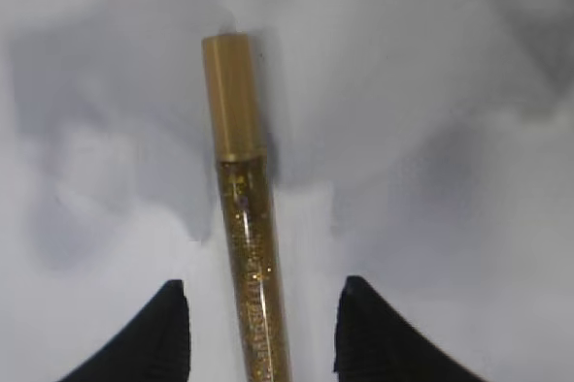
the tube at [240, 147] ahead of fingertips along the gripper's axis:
2.4 cm
